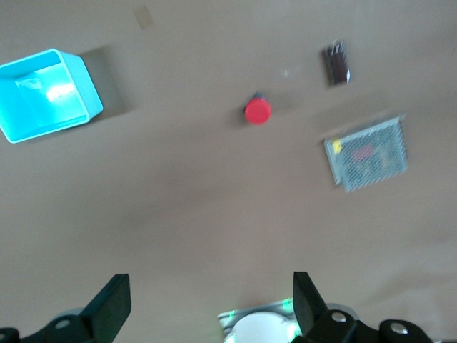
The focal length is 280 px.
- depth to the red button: 412 millimetres
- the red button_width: 38 millimetres
